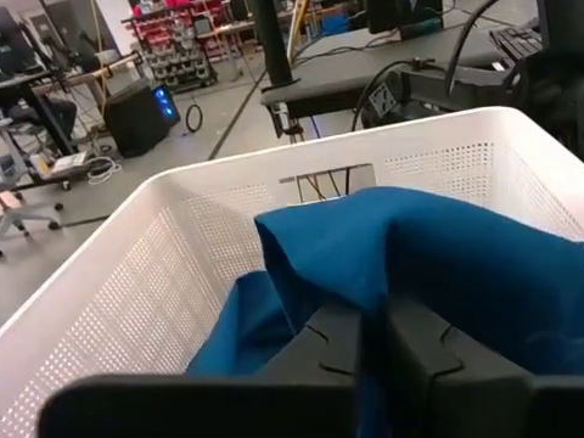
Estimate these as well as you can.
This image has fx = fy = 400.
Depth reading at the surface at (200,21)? 501.1 cm
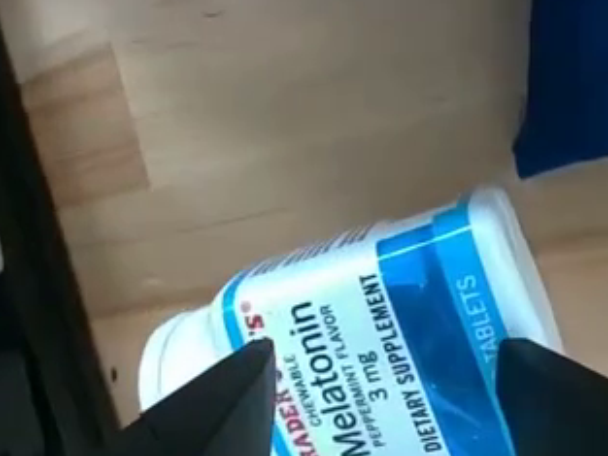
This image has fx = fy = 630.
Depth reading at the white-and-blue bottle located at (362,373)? 11.2 cm
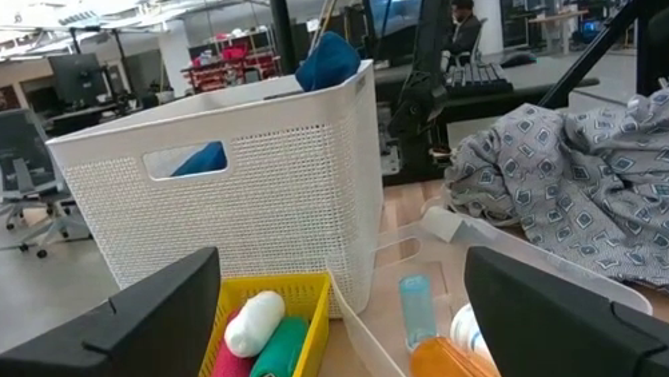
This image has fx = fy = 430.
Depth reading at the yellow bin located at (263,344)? 33.2 cm
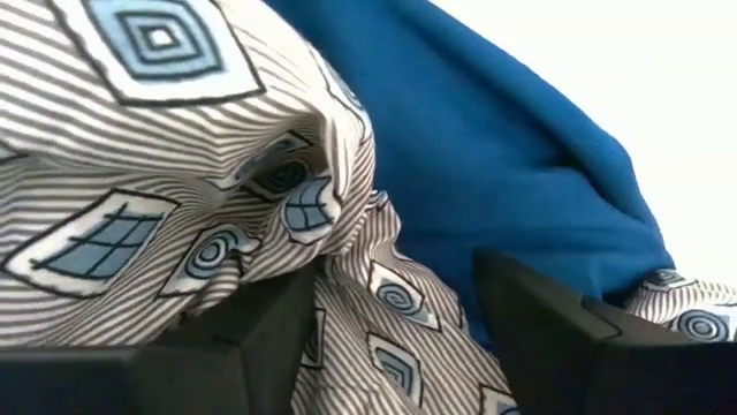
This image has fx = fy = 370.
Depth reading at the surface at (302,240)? 8.0 cm
